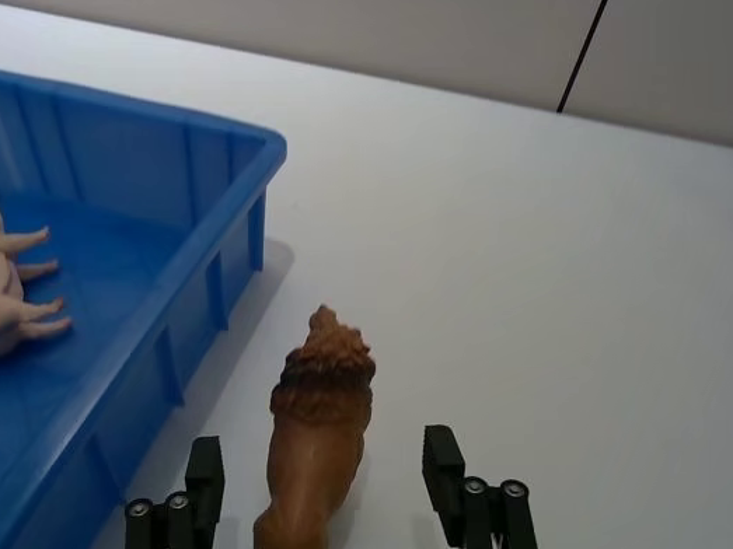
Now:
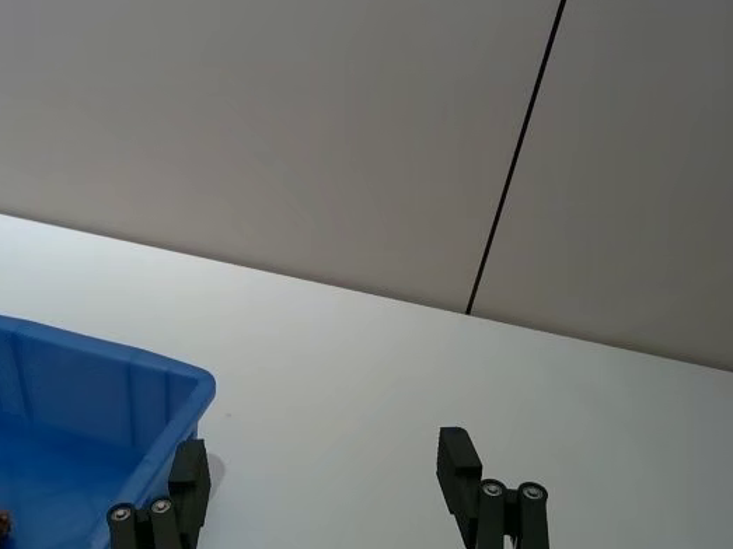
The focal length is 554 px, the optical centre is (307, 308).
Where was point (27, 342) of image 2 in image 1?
[69, 105]
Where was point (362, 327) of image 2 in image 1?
[438, 124]
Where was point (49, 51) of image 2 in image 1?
out of view
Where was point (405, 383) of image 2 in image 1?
[489, 180]
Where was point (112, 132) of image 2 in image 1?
out of view
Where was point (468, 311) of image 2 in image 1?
[560, 109]
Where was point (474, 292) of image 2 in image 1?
[569, 87]
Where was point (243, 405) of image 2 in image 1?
[308, 197]
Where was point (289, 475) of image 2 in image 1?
[362, 264]
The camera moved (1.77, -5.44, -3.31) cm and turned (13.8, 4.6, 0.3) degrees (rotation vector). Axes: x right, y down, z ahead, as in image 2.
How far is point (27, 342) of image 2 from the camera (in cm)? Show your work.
Match in image 1: (69, 105)
Lens distortion: small
Corrected for the turn = (69, 105) rotated by (-13.8, -4.6, -0.3) degrees = (29, 243)
Shift in y = 243 − 342 = -99 px
Pixels from centre = 243 − 308 = -65 px
Depth = (focal length × move down − pixels from centre × move ahead) / shift = (554 × (-5.44) − (-65) × (-3.31)) / (-99) = (-3013.76 − 215.15) / (-99) = -3228.91 / (-99) = 32.6 cm
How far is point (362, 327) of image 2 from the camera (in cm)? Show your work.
Match in image 1: (438, 124)
Lens distortion: small
Corrected for the turn = (438, 124) rotated by (-13.8, -4.6, -0.3) degrees = (386, 265)
Shift in y = 265 − 327 = -62 px
Pixels from centre = 265 − 308 = -43 px
Depth = (focal length × move down − pixels from centre × move ahead) / shift = (554 × (-5.44) − (-43) × (-3.31)) / (-62) = (-3013.76 − 142.33) / (-62) = -3156.09 / (-62) = 50.9 cm
